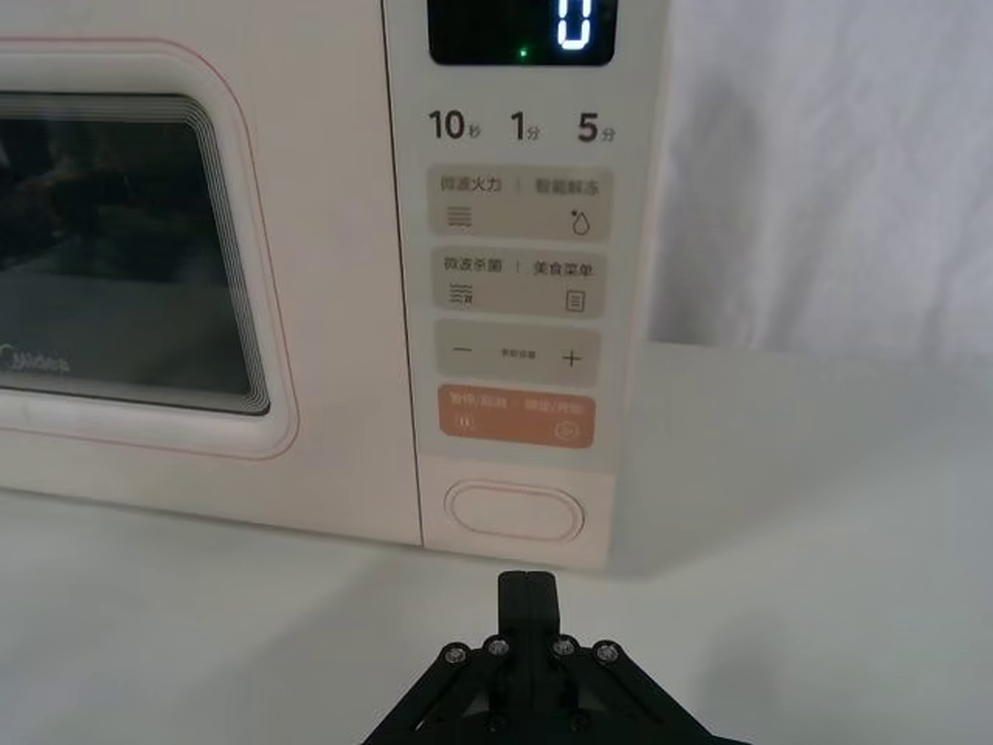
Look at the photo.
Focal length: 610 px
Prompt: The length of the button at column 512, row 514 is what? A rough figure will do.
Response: 6 centimeters

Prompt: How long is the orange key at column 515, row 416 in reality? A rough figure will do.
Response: 6 centimeters

